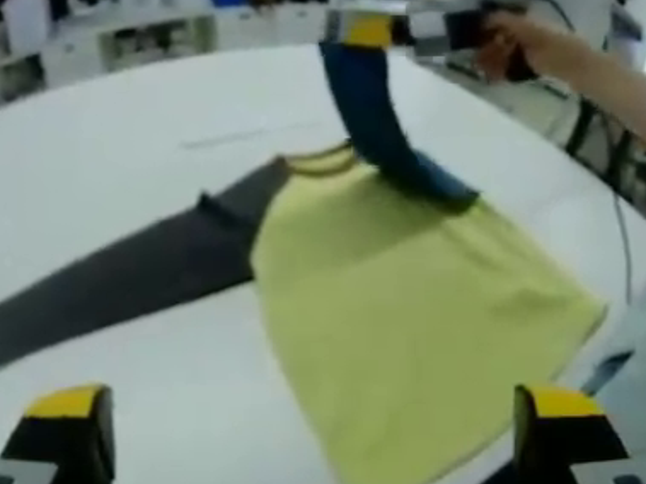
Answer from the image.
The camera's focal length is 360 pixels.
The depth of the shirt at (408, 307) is 33.9 cm.
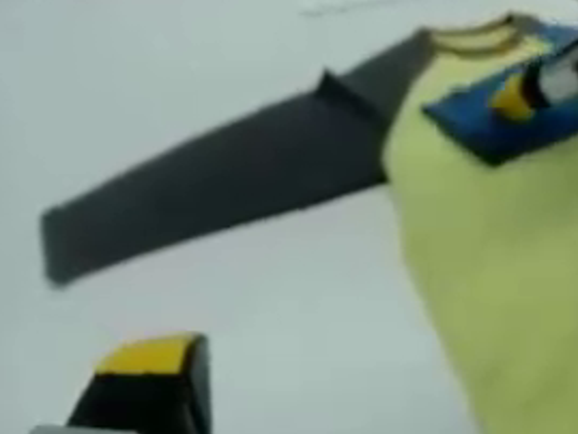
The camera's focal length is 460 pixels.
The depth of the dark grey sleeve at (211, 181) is 38.6 cm.
